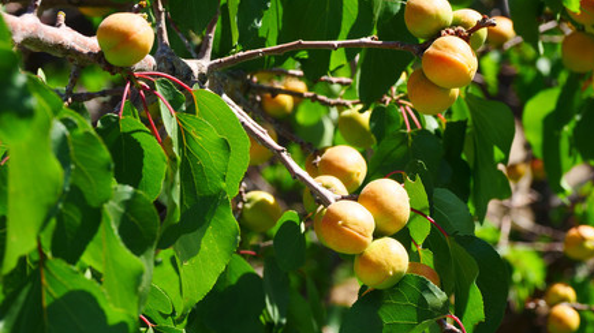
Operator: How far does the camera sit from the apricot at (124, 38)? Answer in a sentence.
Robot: I'd estimate 71.9 centimetres.
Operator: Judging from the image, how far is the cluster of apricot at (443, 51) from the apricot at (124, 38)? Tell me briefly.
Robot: Just about 21.0 centimetres.
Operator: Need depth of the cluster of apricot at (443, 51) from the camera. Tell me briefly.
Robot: About 78.1 centimetres.
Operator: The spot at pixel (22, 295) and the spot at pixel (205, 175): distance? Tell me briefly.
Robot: Around 15.0 centimetres.
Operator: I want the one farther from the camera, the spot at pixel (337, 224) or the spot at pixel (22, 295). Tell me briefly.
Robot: the spot at pixel (337, 224)
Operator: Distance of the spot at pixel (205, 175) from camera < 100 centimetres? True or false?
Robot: true
